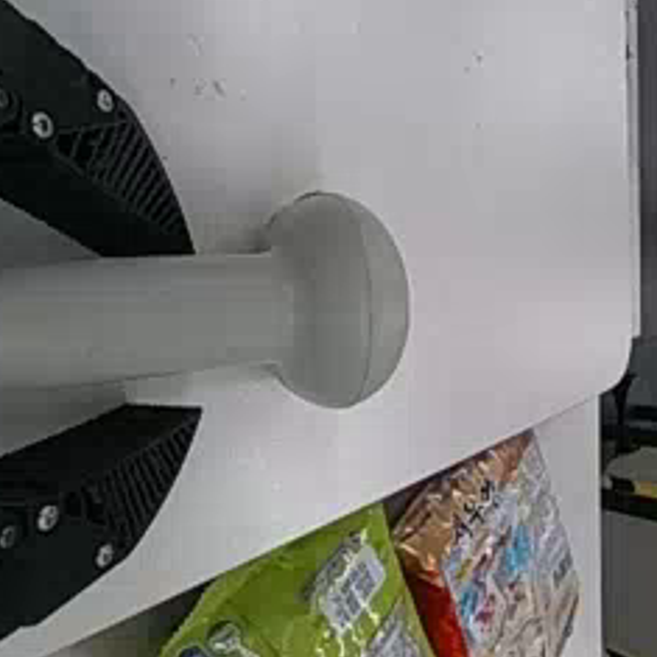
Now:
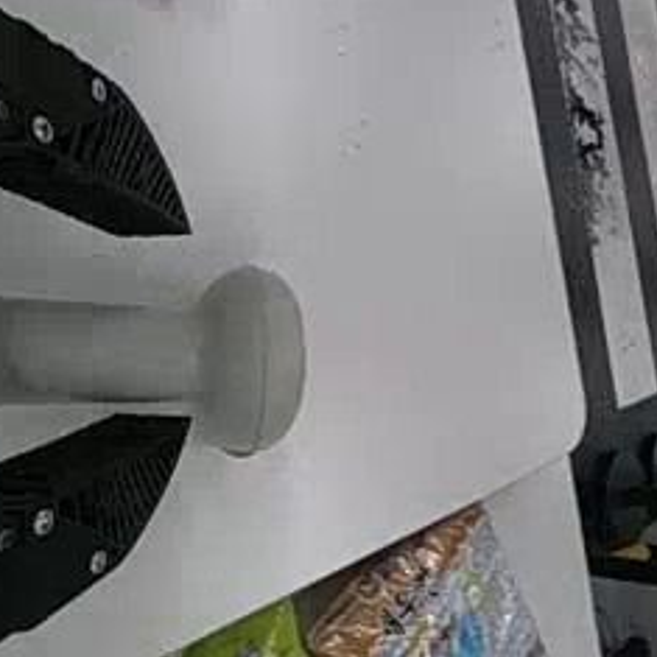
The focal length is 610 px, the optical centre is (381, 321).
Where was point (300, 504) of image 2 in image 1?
[406, 414]
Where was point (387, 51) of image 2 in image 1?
out of view
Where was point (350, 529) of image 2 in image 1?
[442, 441]
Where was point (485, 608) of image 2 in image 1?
[532, 522]
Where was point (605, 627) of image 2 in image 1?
hidden
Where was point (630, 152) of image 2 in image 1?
[650, 91]
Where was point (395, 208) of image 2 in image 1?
[504, 133]
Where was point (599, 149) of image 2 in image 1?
hidden
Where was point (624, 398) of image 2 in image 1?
hidden
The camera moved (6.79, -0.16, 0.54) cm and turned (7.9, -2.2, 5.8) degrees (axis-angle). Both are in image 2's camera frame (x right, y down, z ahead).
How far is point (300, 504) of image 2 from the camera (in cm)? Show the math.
In image 1: (406, 414)
Lens distortion: small
With the camera's turn undone = (406, 414) rotated by (-7.9, 2.2, -5.8) degrees = (445, 498)
Parallax in x = 445 - 300 = 145 px
Pixels from centre = 445 - 381 = 64 px
Depth = (focal length · move right - pixels from centre · move ahead) / parallax = (610 · 6.79 - 64 · 0.54) / 145 = (4141.9 - 34.56) / 145 = 4107.34 / 145 = 28.3 cm
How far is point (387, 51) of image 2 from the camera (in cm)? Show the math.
In image 1: out of view, so can't triangulate
Depth ≈ 37.1 cm
